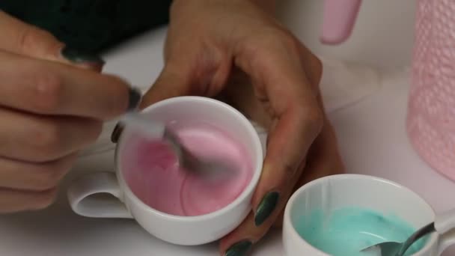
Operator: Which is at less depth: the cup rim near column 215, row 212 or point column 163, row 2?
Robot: the cup rim near column 215, row 212
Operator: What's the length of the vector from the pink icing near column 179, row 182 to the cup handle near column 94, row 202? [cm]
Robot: 4.3 centimeters
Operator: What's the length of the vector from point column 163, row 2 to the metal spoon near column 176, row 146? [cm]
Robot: 18.5 centimeters
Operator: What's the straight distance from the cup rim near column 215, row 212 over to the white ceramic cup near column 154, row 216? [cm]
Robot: 2.8 centimeters
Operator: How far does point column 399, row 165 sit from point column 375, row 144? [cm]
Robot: 2.0 centimeters
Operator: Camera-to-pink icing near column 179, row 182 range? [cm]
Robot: 47.0 centimeters
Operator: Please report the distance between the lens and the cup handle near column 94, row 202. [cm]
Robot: 45.7 centimeters
